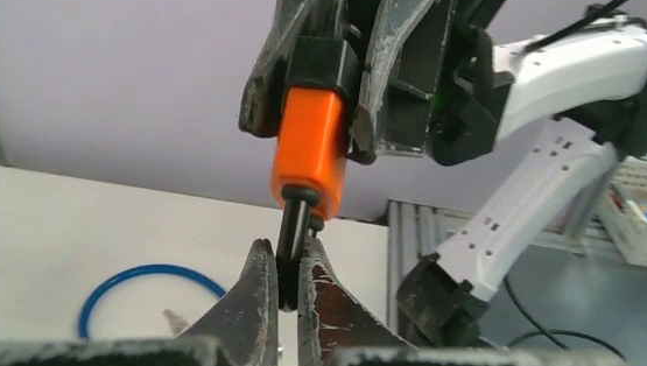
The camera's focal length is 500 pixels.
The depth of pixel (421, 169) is 0.828 metres.
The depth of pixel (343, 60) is 0.135 metres.
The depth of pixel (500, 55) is 0.360 metres.
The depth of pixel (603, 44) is 0.393 metres.
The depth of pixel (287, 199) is 0.132 metres.
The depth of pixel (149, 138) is 0.843 metres.
